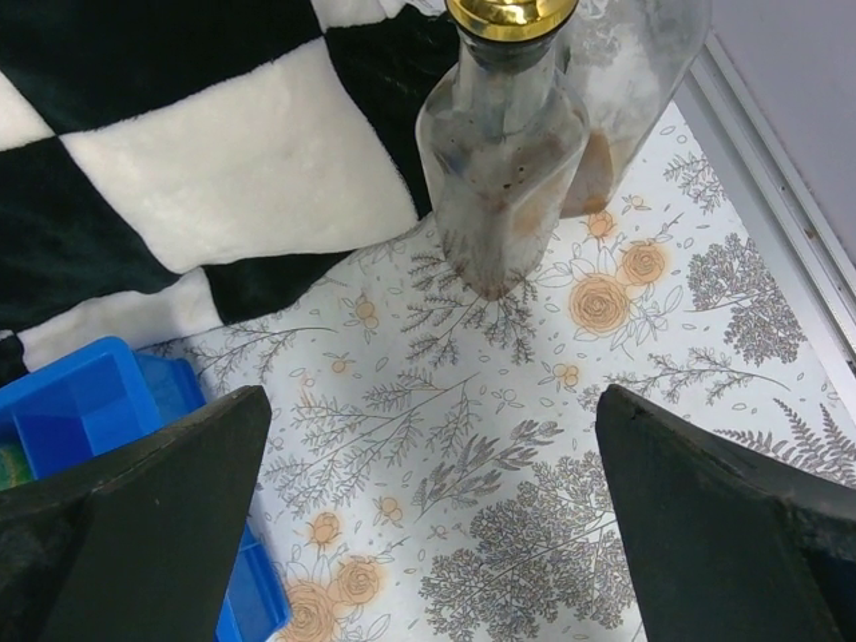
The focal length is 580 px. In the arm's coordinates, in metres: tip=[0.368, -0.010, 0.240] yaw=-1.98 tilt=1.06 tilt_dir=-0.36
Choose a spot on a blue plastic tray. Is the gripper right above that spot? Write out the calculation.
Blue plastic tray: pixel (102, 397)
Spot straight below the gripper: (464, 419)
Offset right in the image: about -0.240 m
Offset up in the image: about 0.015 m
Image right, in the arm's axes = (cos(yaw), sin(yaw)) = (cos(-1.98), sin(-1.98)) = (-0.398, -0.917)
Image up, in the arm's axes = (-sin(yaw), cos(yaw)) = (0.917, -0.398)
Move = offset right * image right + offset up * image up = -0.240 * (-0.398, -0.917) + 0.015 * (0.917, -0.398) = (0.109, 0.214) m
Target = tip + move = (0.368, -0.010) + (0.109, 0.214) = (0.477, 0.204) m
Distance to move = sqrt(0.109^2 + 0.214^2) = 0.240 m
Lined up (within 0.02 m)? 0.240 >= 0.02, so no
